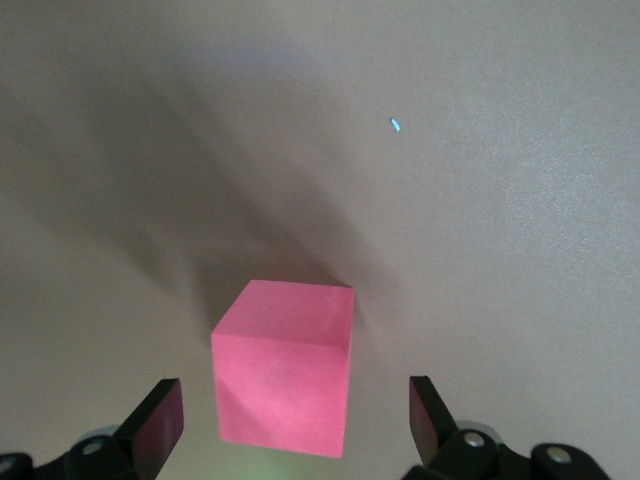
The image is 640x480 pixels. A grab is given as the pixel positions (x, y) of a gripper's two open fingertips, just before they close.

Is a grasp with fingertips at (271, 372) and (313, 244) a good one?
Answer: No

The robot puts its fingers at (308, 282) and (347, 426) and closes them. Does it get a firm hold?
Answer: Yes

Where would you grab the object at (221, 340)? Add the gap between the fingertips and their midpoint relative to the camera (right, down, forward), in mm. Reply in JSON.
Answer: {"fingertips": [[208, 345], [383, 350]], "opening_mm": 86, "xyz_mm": [-14, 51, 186]}

